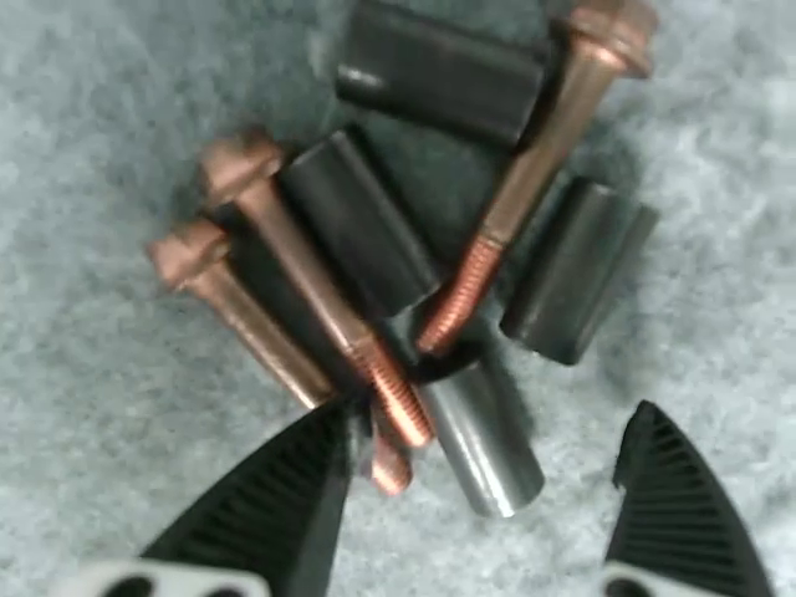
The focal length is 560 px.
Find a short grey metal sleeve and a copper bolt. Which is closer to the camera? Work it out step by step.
Short grey metal sleeve: at (485, 444), depth ≈ 11.7 cm
Copper bolt: at (610, 31), depth ≈ 9.4 cm
Compare the depths: 9.4 < 11.7
Answer: copper bolt
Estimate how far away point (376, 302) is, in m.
0.107
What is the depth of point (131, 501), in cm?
13.4
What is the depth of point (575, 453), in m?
0.130
